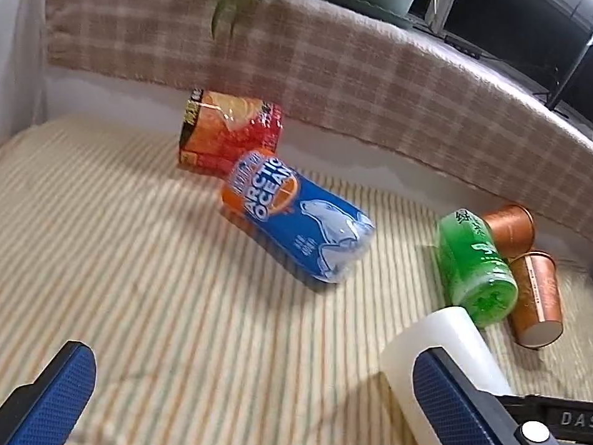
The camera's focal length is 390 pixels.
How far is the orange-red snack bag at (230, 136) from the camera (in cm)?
38.2
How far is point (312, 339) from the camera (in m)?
0.283
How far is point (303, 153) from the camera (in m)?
0.455
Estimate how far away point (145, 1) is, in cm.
35.1
